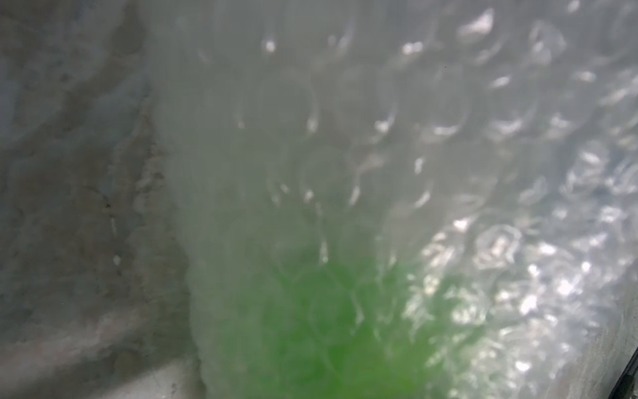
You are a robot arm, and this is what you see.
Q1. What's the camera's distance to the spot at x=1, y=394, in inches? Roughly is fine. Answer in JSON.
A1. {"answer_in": 3}

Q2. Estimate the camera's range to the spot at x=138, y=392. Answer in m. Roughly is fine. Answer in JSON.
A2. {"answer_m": 0.10}

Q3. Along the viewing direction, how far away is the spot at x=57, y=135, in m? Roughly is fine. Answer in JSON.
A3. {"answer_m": 0.09}

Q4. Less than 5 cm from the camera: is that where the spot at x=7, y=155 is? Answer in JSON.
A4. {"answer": false}

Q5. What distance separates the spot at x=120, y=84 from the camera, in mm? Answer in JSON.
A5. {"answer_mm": 92}

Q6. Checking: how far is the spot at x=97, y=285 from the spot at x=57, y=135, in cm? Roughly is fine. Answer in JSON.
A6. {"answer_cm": 4}

